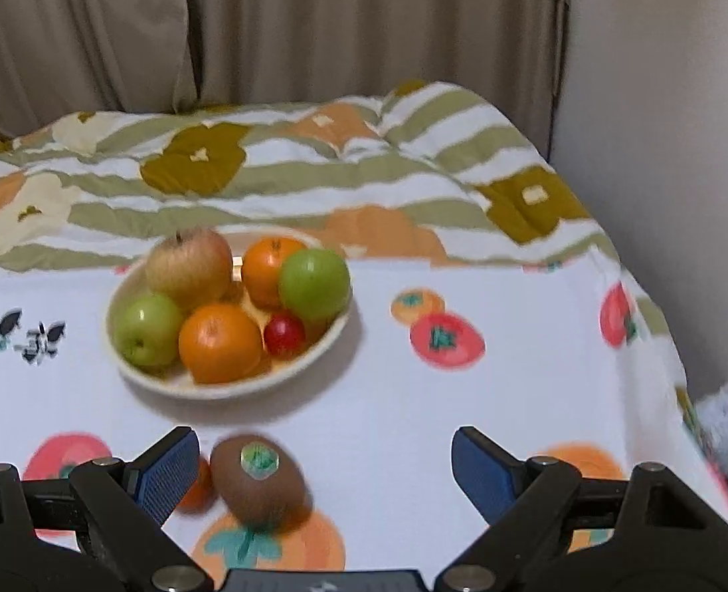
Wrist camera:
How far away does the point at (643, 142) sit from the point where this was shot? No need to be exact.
Around 37 in

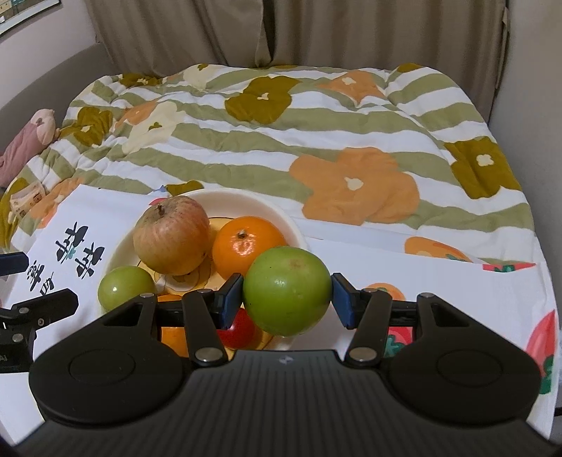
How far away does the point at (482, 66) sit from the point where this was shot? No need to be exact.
Around 29 in

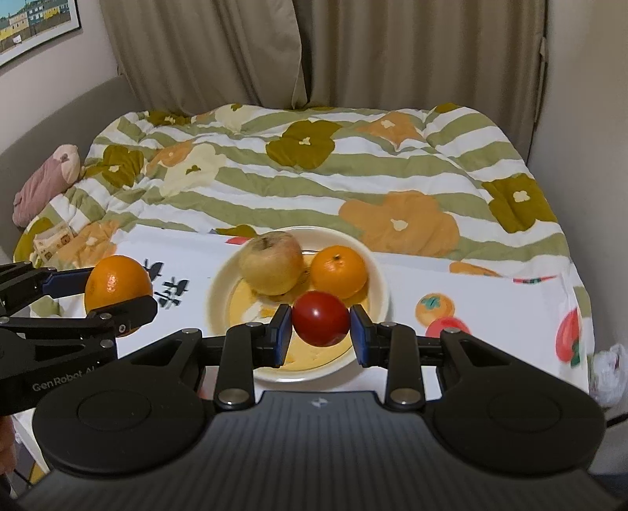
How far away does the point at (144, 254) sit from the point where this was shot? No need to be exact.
Around 16 in

